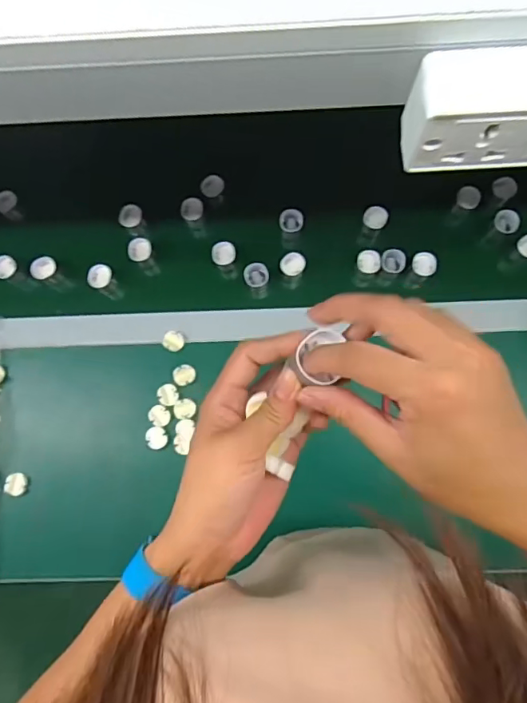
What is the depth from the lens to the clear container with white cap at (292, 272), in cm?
72.0
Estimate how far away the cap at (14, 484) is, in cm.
68.1
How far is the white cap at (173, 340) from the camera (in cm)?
70.0
